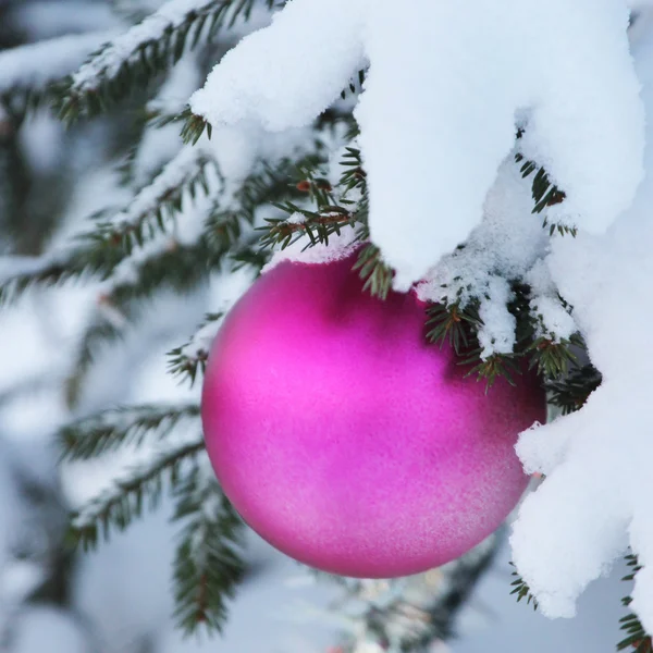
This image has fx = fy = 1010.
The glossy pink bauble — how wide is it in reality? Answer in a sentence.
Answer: My estimate is 78 mm.
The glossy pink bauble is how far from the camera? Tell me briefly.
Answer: Looks like 228 mm.
